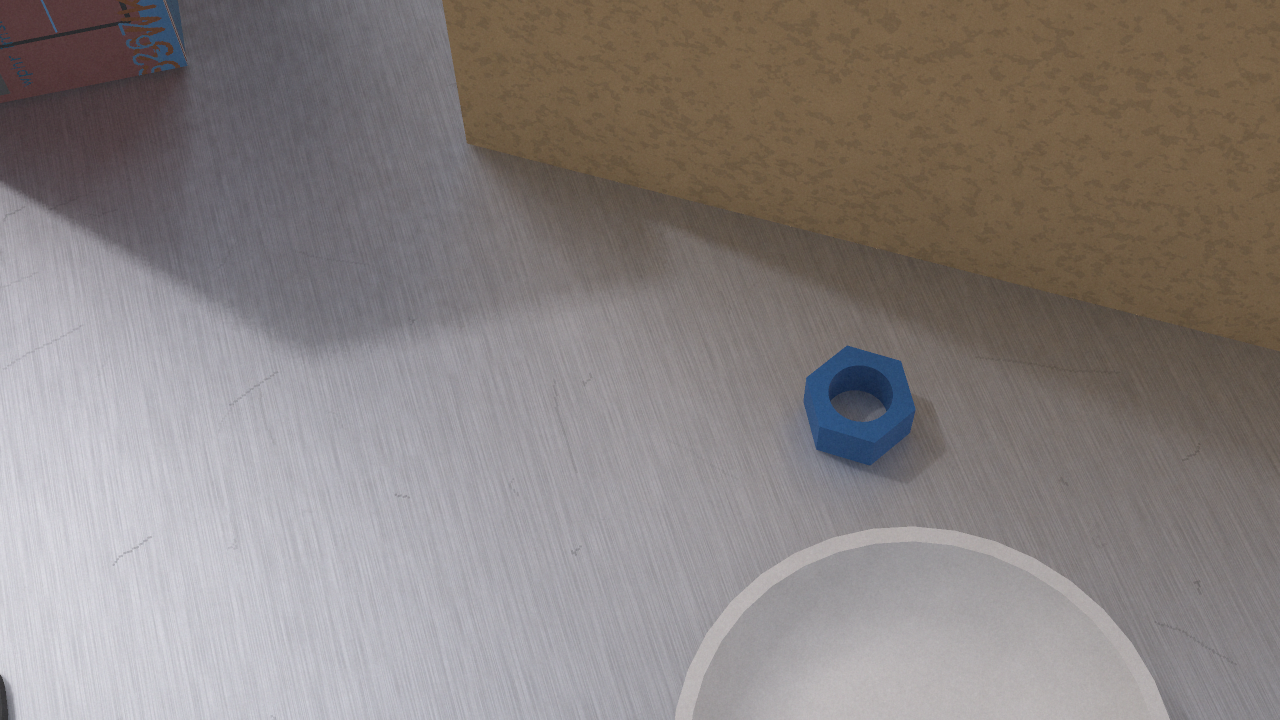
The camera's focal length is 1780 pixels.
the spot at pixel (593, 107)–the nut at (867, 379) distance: 3 inches
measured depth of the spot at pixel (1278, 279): 14 inches
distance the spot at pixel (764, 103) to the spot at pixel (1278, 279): 4 inches
